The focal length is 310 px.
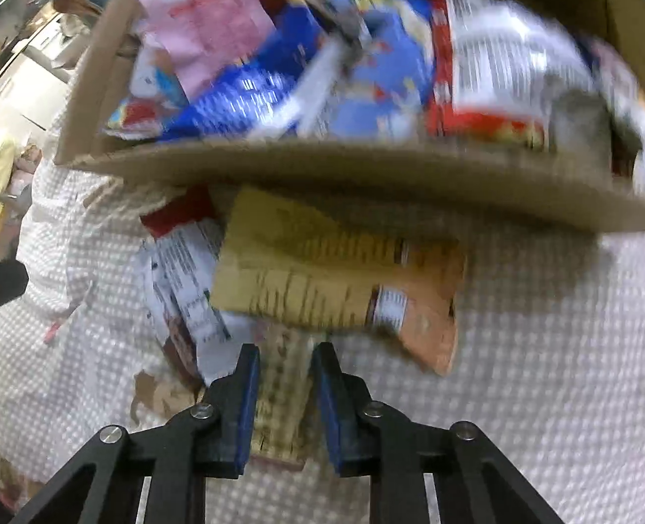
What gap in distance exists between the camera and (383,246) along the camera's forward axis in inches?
4.62

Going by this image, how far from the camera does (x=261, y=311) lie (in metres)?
0.119

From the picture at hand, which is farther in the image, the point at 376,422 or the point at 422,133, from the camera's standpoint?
the point at 422,133

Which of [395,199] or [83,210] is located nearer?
[395,199]

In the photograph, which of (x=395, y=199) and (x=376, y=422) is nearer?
(x=376, y=422)

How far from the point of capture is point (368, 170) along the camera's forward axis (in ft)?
0.281

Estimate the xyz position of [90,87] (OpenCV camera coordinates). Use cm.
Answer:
(-12.8, -10.4, 11.6)

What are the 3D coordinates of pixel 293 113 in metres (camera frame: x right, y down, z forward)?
(-0.011, -0.062, 0.117)

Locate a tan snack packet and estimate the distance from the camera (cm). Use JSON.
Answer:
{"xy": [282, 407], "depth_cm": 11.6}

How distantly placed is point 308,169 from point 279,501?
0.140 m

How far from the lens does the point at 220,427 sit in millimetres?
71

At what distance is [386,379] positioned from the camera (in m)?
0.115

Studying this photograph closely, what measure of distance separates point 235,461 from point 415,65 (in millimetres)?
137

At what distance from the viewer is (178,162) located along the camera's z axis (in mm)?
97

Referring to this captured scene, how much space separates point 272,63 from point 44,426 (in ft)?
0.983

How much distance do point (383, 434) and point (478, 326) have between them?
66mm

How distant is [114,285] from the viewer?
0.164m

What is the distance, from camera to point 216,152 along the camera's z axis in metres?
0.080
